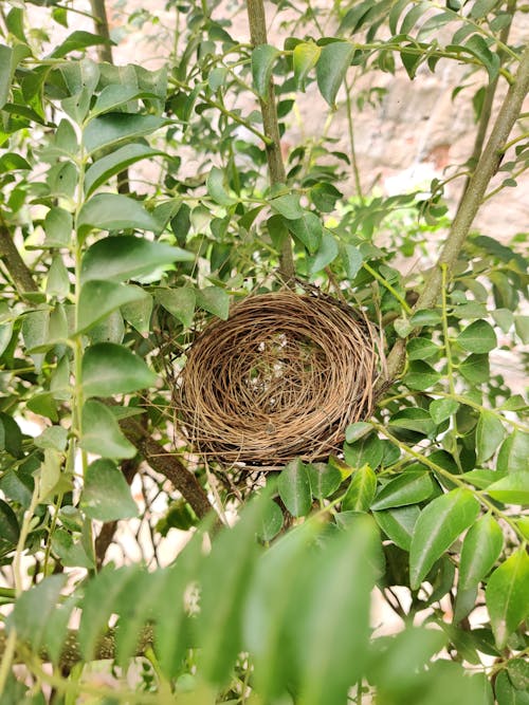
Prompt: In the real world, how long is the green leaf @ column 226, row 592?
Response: 48 mm.

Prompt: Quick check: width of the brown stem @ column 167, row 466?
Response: 12 mm.

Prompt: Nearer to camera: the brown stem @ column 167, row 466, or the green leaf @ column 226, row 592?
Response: The green leaf.

